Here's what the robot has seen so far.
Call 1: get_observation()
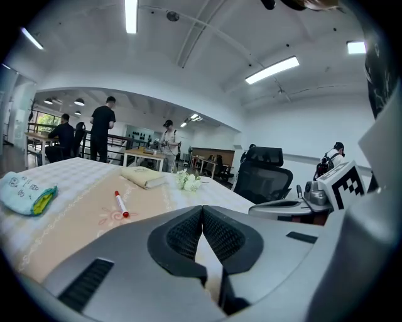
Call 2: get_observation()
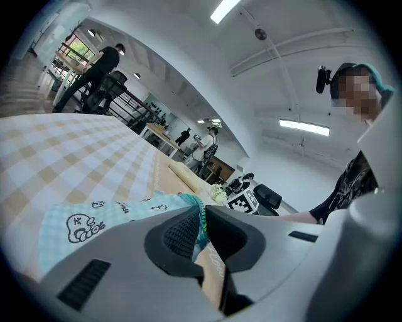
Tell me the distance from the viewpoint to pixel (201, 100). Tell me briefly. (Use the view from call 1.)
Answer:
266.8cm.
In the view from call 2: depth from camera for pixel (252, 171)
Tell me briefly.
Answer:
Around 342.2cm.
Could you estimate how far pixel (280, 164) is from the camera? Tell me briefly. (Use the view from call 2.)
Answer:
Approximately 280.4cm.
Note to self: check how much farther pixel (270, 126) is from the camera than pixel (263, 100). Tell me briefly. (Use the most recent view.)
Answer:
Looks like 54.8cm.
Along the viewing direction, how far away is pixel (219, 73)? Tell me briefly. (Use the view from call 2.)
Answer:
218.5cm or so.
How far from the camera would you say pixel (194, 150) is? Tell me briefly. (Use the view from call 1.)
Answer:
It's roughly 592.2cm from the lens.
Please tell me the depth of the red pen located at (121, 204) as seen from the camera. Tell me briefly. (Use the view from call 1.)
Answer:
Roughly 23.1cm.
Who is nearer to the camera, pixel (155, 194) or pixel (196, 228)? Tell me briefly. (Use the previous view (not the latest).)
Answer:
Going with pixel (196, 228).
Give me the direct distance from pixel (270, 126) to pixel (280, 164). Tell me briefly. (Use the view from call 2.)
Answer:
144.0cm or so.
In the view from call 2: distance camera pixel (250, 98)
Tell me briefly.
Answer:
The camera is 271.9cm from pixel (250, 98).
